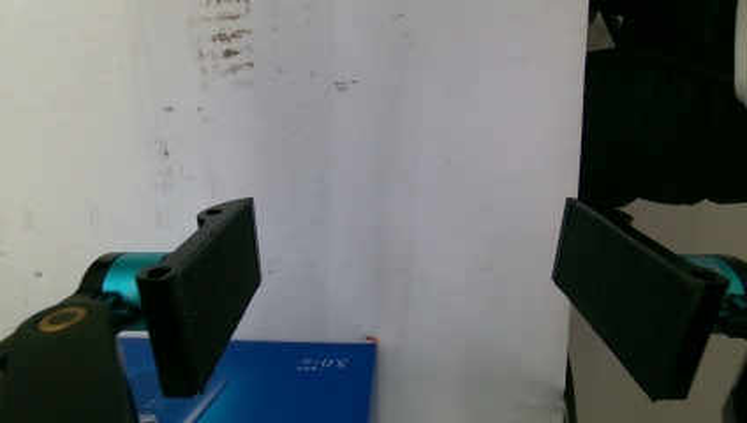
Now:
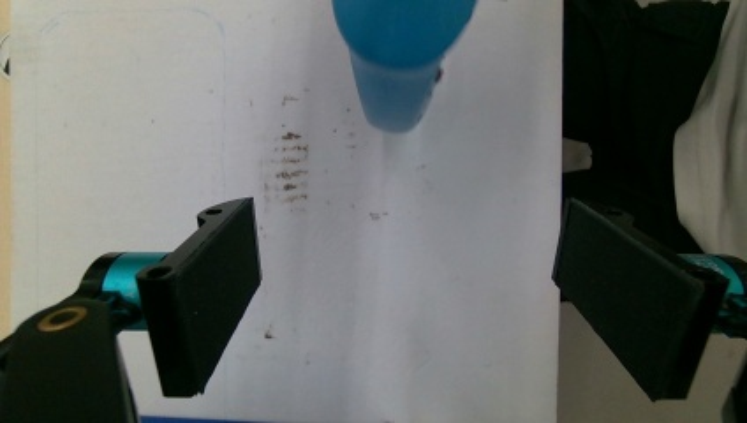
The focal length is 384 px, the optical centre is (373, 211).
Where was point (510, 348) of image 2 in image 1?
[514, 247]
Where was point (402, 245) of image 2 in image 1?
[378, 123]
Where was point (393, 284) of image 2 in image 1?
[368, 173]
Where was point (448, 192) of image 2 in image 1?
[435, 49]
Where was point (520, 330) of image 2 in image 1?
[528, 225]
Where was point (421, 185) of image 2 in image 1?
[400, 42]
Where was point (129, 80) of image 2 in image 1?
out of view
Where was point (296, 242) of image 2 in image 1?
[245, 125]
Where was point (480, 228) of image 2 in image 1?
[477, 95]
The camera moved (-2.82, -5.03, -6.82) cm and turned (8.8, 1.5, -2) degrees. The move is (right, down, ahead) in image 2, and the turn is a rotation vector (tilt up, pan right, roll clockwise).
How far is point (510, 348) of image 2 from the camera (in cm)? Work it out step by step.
Same point in image 1: (514, 247)
Lens distortion: small
Corrected for the turn = (514, 247) rotated by (-8.8, -1.5, 2) degrees = (504, 312)
Shift in y = 312 - 348 = -36 px
Pixels from centre = 312 - 211 = 101 px
Depth = (focal length * move down - pixels from centre * move ahead) / shift = (384 * (-5.03) - 101 * (-6.82)) / (-36) = (-1931.52 - (-688.82)) / (-36) = -1242.7 / (-36) = 34.5 cm
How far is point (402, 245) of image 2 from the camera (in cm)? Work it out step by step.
Same point in image 1: (378, 123)
Lens distortion: small
Corrected for the turn = (378, 123) rotated by (-8.8, -1.5, 2) degrees = (370, 183)
Shift in y = 183 - 245 = -62 px
Pixels from centre = 183 - 211 = -28 px
Depth = (focal length * move down - pixels from centre * move ahead) / shift = (384 * (-5.03) - (-28) * (-6.82)) / (-62) = (-1931.52 - 190.96) / (-62) = -2122.48 / (-62) = 34.2 cm
